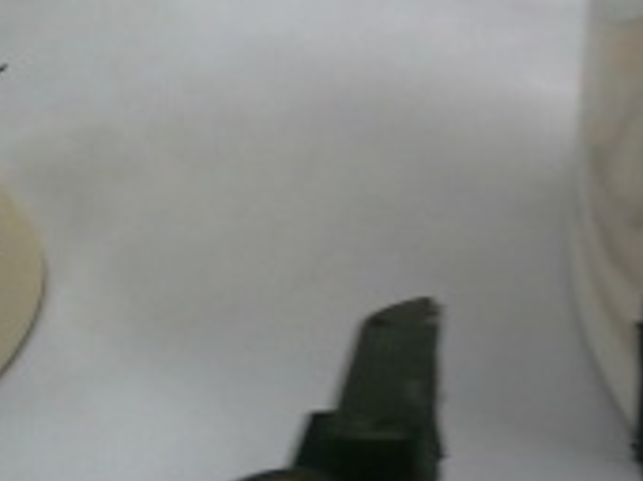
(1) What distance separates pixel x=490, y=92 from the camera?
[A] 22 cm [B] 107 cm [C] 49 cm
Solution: A
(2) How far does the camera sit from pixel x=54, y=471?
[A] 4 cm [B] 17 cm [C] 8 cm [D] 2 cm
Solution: B
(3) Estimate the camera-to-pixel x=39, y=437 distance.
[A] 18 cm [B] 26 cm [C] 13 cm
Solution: A
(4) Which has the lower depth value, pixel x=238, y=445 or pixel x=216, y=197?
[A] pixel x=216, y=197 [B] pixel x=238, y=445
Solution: B
